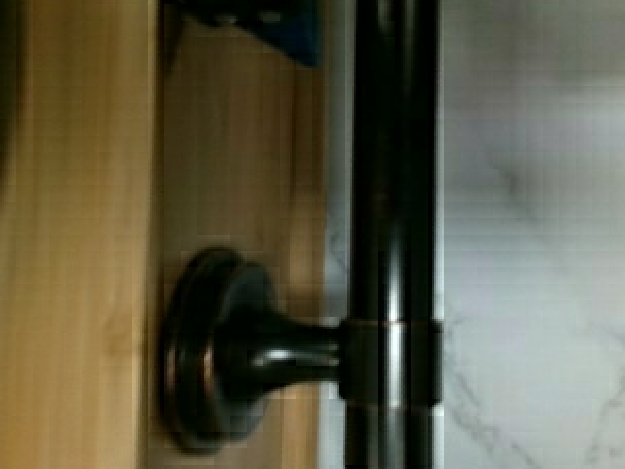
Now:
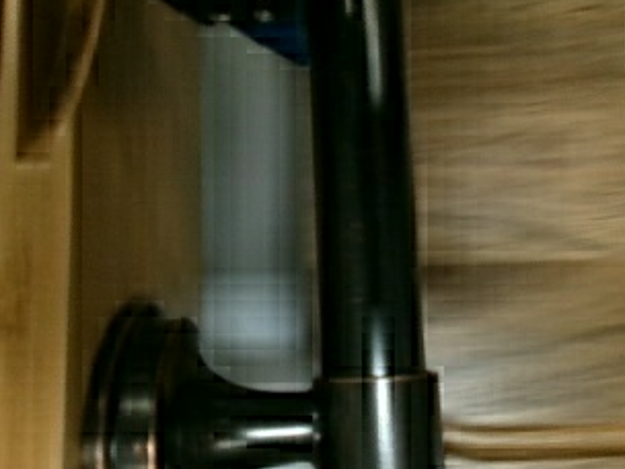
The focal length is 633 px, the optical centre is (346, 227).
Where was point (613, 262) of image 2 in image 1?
out of view
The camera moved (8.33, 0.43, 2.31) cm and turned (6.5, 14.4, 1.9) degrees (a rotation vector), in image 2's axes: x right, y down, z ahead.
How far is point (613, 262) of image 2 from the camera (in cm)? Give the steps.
Same point in image 1: out of view, so can't triangulate
Estimated depth ≈ 20.2 cm
